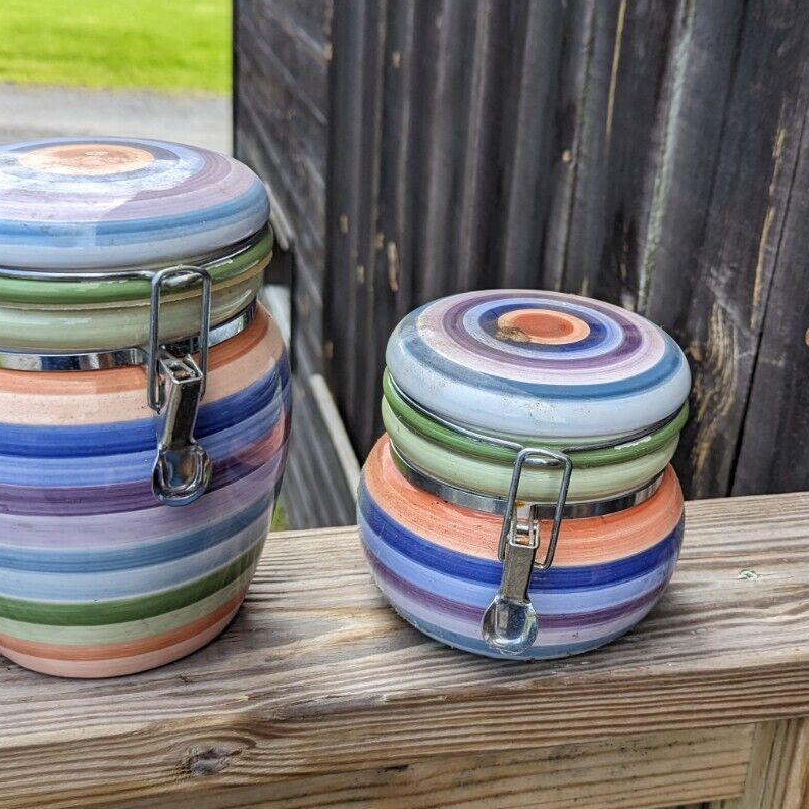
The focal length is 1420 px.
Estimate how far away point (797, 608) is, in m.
0.620
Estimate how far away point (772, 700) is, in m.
0.600
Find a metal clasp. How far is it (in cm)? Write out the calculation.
Location: (179, 394)
Endpoints: (177, 265), (179, 502)
Apparent span = √((179 − 177)² + (502 − 265)²) = 237 px
True span ≈ 8.1 cm
Distance from the camera = focal length × true span ÷ apparent span = 1420 × 8.1 ÷ 237 = 48.5 cm
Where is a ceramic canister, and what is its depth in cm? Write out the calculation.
Location: (89, 396)
Endpoints: (68, 141), (108, 675)
Apparent span = √((108 − 68)² + (675 − 141)²) = 535 px
True span ≈ 18.5 cm
Distance from the camera = focal length × true span ÷ apparent span = 1420 × 18.5 ÷ 535 = 49.1 cm
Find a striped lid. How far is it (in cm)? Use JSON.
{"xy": [82, 206], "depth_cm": 47.4}
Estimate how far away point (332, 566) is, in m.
0.627
